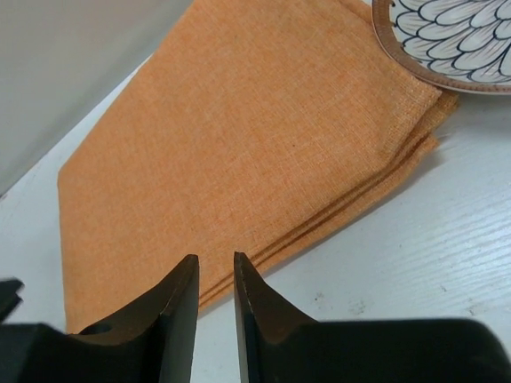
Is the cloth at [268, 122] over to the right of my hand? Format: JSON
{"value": true}
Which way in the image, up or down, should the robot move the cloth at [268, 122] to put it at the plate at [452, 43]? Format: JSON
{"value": "up"}
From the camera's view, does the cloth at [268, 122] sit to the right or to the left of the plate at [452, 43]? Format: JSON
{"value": "left"}
